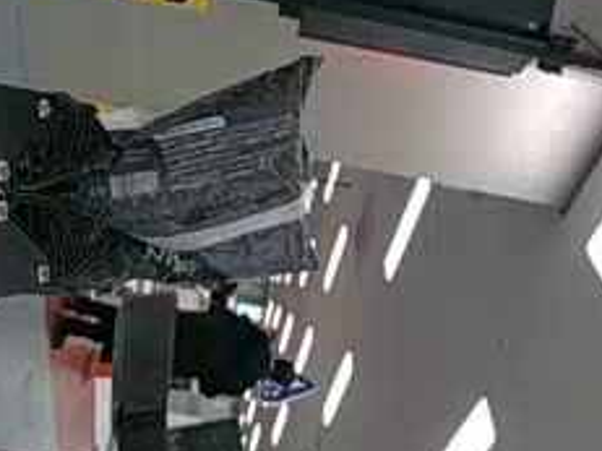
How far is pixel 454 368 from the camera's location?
3.723 meters

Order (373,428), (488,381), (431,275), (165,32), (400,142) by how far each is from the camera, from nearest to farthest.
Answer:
(165,32) → (400,142) → (488,381) → (431,275) → (373,428)

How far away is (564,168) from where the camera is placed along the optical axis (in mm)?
2696

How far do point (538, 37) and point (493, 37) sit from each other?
0.144 meters

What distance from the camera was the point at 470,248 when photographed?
3820 mm

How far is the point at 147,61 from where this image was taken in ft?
7.971

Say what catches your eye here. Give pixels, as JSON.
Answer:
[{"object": "packet", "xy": [215, 186]}]

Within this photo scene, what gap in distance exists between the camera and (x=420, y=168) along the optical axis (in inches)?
107.20

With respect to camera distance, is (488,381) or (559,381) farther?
(488,381)

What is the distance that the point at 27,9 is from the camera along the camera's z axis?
7.534 ft

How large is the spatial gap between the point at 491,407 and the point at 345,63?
2098 mm

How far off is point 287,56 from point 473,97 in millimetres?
842

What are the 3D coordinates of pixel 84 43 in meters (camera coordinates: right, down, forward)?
(-0.943, -0.797, 2.386)

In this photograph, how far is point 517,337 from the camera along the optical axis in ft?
10.182

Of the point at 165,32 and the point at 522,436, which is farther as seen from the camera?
the point at 522,436

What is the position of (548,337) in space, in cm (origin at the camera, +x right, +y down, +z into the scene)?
(121.6, 54.9, 283.0)

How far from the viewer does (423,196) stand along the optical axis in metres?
4.753

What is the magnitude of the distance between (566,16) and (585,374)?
1.971 m
